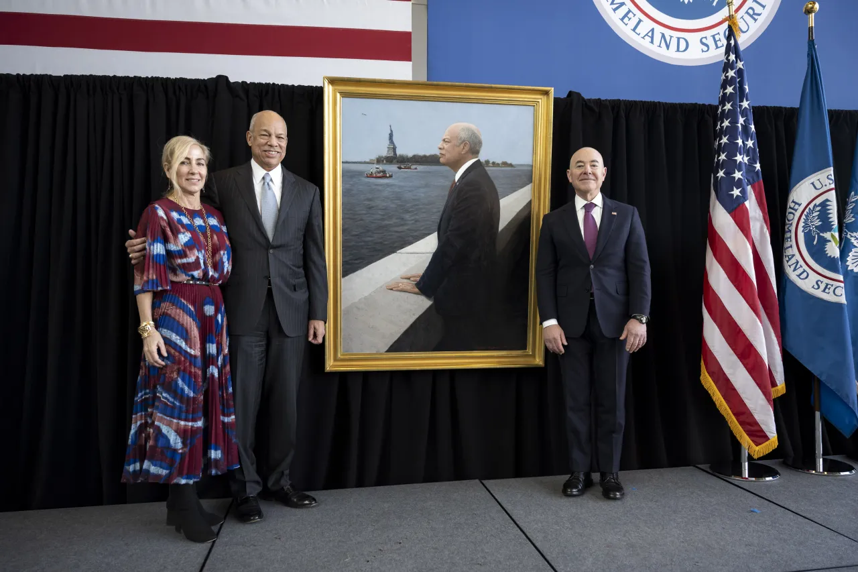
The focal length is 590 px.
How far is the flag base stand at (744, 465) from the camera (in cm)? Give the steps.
Edges: (709, 467), (779, 476)
Actual size ≈ 37.6 cm
Apparent size = √((779 - 709)² + (476 - 467)²) = 71 px
Depth = focal length · actual size / apparent size = 590 · 37.6 / 71 = 312.5 cm
